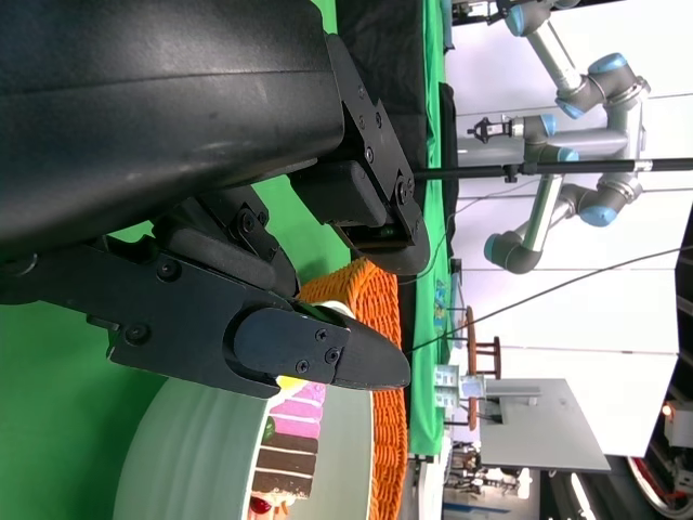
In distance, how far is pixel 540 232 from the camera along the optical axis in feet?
4.882

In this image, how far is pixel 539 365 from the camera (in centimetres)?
218.8

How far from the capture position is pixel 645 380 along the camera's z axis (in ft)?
6.816

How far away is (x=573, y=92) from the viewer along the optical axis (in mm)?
1546

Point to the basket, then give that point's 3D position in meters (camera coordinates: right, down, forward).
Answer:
(389,442), at (0.045, 0.227, 0.530)

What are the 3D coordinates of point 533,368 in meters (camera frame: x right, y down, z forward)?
(0.938, 0.563, 2.202)

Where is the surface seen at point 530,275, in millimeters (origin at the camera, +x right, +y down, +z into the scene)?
(907, 77, 2174)

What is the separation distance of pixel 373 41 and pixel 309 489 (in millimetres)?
849

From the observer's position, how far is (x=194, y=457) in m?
0.155

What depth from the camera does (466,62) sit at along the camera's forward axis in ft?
6.313

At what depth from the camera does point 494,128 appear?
145.5 cm

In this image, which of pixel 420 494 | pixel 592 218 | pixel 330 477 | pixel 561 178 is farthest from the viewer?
pixel 592 218

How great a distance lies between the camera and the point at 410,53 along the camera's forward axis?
2.818 feet

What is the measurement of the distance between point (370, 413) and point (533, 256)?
1.366 metres

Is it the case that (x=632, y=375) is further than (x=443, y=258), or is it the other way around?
(x=632, y=375)

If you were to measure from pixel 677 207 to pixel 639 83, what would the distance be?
2.171 feet

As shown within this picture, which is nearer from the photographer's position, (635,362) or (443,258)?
(443,258)

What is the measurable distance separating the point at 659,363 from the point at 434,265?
170.3cm
